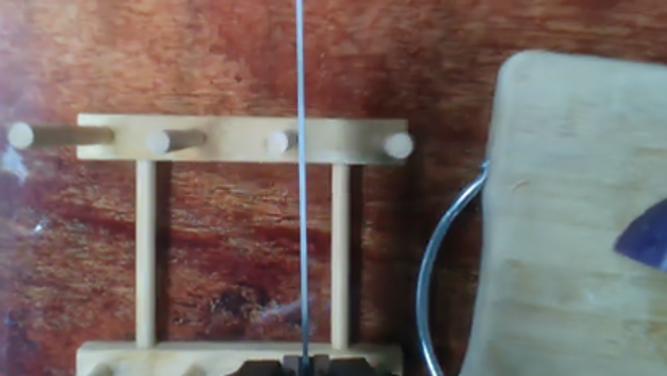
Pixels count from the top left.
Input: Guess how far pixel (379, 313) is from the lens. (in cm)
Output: Roughly 36.7 cm from the viewpoint.
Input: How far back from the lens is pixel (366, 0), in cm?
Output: It's 35.6 cm away.
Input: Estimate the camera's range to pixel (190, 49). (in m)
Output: Roughly 0.356 m from the viewpoint.
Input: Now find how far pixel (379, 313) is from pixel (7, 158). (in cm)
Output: roughly 19.9 cm
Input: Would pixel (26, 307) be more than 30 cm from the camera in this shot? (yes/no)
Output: Yes
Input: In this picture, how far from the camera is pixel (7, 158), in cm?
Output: Depth: 35.8 cm.
